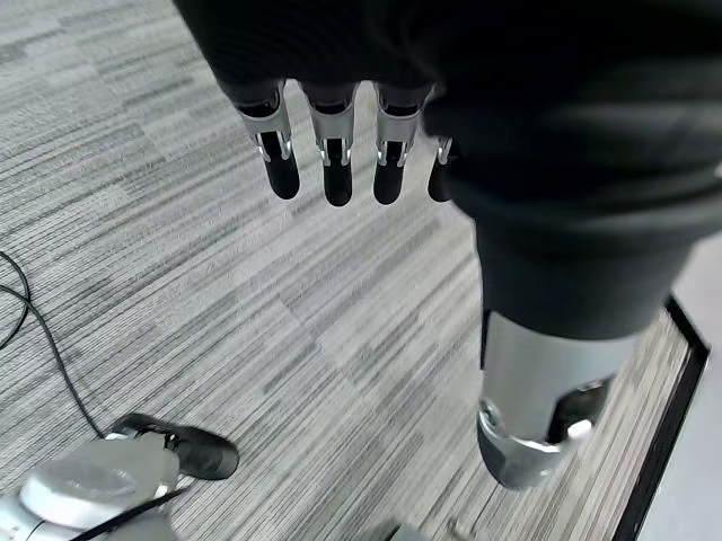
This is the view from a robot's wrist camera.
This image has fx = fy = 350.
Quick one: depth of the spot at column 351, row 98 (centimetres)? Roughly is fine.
~13 centimetres
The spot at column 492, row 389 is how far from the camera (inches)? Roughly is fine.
~4 inches
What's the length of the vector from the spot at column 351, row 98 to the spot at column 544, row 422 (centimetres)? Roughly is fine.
~12 centimetres
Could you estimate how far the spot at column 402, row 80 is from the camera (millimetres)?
~75 millimetres
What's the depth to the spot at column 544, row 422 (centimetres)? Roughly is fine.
~9 centimetres
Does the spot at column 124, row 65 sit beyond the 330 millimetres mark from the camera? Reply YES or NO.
YES
